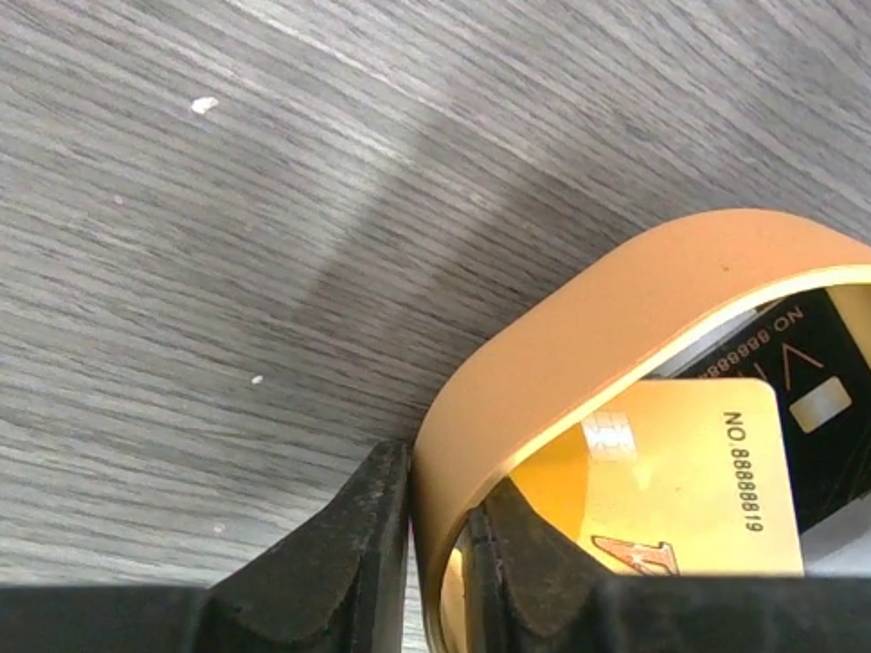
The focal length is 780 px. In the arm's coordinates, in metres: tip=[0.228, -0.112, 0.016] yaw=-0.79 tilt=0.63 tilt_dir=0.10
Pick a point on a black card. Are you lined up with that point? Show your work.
Black card: pixel (790, 348)
Where the gripper would land, going straight down: (421, 453)
Error right in the picture ~ 0.068 m
Error up in the picture ~ 0.020 m
Picture right, in the arm's axes = (cos(yaw), sin(yaw)) = (cos(-0.79), sin(-0.79)) = (0.704, -0.710)
Picture up, in the arm's axes = (-sin(yaw), cos(yaw)) = (0.710, 0.704)
Move = error right * picture right + error up * picture up = 0.068 * (0.704, -0.710) + 0.020 * (0.710, 0.704) = (0.062, -0.034) m
Goal = tip + move = (0.228, -0.112) + (0.062, -0.034) = (0.290, -0.146) m
Distance to move = sqrt(0.062**2 + (-0.034)**2) = 0.071 m
Lined up (within 0.02 m)? 0.071 >= 0.02, so no
